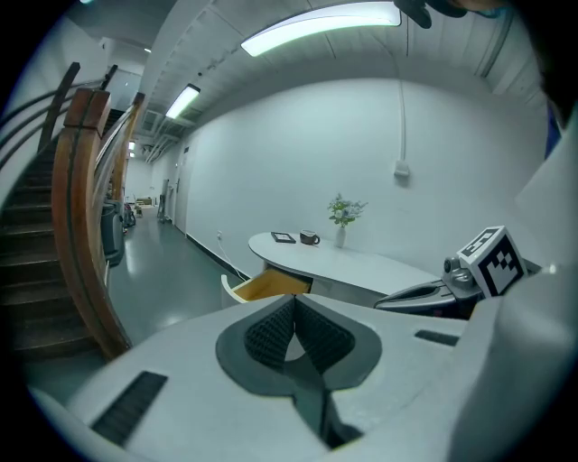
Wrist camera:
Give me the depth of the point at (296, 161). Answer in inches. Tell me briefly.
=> The z-distance from the camera to the point at (296, 161) is 41.9 inches.
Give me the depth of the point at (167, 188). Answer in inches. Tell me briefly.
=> The z-distance from the camera to the point at (167, 188) is 104.6 inches.
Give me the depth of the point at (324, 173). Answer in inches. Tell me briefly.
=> The z-distance from the camera to the point at (324, 173) is 37.9 inches.
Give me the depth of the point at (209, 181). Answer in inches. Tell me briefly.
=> The z-distance from the camera to the point at (209, 181) is 67.9 inches.
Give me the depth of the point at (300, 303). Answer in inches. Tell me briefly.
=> The z-distance from the camera to the point at (300, 303) is 3.7 inches.
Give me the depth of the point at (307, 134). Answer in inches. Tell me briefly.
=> The z-distance from the camera to the point at (307, 134) is 39.5 inches.
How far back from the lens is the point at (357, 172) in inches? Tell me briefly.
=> From the lens, the point at (357, 172) is about 33.6 inches away.
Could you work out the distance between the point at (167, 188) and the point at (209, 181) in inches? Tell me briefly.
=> Taking depth into account, the point at (167, 188) and the point at (209, 181) are 86.8 inches apart.
